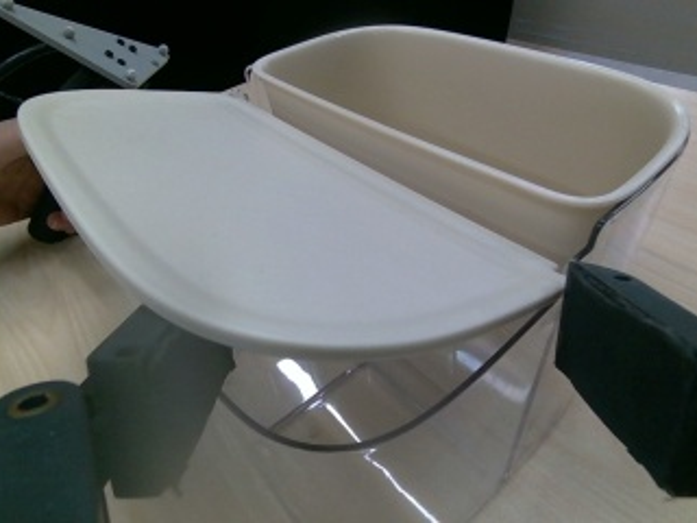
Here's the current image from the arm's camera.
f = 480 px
(1) So how far away from us is the point at (351, 402) in this picture? Round it. Reply in plain English.
Solution: The camera is 9in from the point at (351, 402).
(2) i need the depth for the point at (680, 229)
Round it. Reply in plain English.
Solution: It's 12in away.
(3) Say how much deeper the point at (554, 27) sits than the point at (99, 49). Round it. Reply in plain English.
Solution: Depth difference is 58in.
(4) Is the camera closer to the point at (617, 186) than to the point at (210, 388)? Return a boolean.
Solution: False
